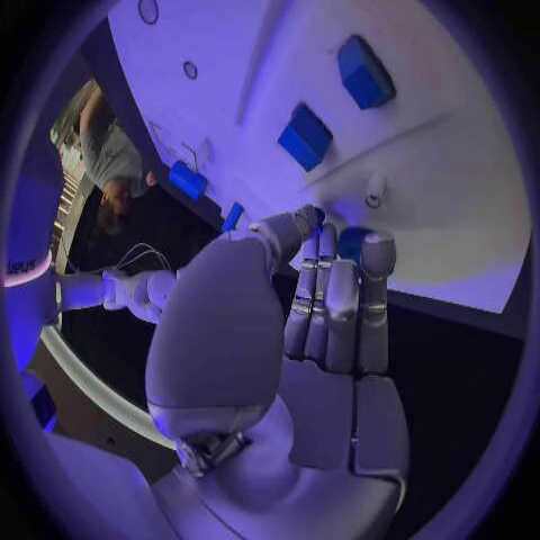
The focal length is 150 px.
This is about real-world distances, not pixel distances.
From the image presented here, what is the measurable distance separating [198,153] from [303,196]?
112 millimetres

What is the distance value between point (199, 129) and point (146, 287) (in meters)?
0.335

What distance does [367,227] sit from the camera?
0.108 meters

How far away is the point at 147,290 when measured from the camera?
29.6cm

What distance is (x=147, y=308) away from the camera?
0.938ft

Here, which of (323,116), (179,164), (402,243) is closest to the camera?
(323,116)

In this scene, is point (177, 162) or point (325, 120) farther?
point (177, 162)

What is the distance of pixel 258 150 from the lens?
0.108 meters

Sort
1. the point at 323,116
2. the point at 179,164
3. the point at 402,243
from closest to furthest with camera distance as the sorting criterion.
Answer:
1. the point at 323,116
2. the point at 402,243
3. the point at 179,164

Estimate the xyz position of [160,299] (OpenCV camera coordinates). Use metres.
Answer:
(-0.254, 0.054, 0.291)

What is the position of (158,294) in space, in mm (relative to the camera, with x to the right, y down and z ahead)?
(-262, 44, 293)

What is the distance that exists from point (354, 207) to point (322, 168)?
3.7 cm

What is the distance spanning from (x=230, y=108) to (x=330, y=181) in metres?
0.081

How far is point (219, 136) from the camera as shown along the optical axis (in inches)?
4.53

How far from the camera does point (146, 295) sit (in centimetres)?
29.8

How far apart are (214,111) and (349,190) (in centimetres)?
11.1

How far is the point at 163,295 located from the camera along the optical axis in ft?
0.970

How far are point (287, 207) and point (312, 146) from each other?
9.6cm

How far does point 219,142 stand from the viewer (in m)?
0.122

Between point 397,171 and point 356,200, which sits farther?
point 356,200

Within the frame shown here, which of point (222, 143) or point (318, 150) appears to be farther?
point (222, 143)

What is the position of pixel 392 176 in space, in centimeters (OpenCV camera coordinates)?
(6.5, -4.1, 6.2)

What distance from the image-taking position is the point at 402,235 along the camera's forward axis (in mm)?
88
